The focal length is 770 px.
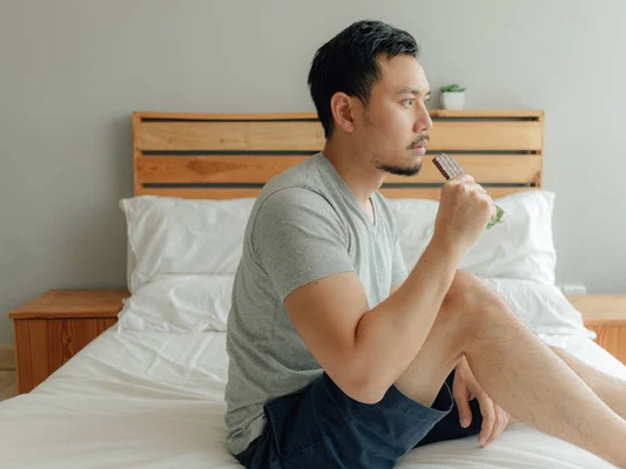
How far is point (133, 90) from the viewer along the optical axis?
10.3 ft

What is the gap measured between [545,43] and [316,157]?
1.87 meters

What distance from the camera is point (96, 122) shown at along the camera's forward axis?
3.14m

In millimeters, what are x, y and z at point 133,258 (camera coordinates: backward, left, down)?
(-2901, 670, 90)

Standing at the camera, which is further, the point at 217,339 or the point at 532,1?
the point at 532,1

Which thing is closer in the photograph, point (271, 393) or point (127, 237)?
point (271, 393)

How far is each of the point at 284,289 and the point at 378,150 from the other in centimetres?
38

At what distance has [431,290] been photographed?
128cm

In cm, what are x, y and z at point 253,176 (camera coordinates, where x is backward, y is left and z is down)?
(-307, 24, -23)

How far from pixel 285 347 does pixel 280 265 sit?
0.72ft

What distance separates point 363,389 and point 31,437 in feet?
2.49

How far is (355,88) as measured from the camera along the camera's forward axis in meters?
1.51

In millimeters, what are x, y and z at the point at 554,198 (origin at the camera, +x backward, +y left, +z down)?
(-3084, -971, -144)

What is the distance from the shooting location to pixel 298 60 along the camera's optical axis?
3088 mm

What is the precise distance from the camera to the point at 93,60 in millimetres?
3122

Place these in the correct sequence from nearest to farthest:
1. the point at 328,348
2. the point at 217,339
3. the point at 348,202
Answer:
the point at 328,348
the point at 348,202
the point at 217,339

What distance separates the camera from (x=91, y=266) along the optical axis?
10.5 feet

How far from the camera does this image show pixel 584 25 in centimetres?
303

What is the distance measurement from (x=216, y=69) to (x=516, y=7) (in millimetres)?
1213

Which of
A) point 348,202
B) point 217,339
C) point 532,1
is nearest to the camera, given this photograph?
point 348,202

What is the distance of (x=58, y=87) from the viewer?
124 inches

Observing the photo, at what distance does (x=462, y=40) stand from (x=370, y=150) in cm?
173
